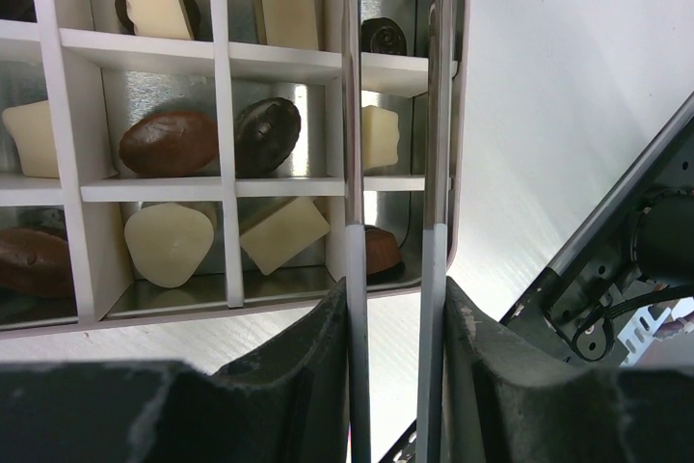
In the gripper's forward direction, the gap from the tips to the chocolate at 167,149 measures 1.8 inches.
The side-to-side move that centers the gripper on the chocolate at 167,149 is 3.5 inches to the left.
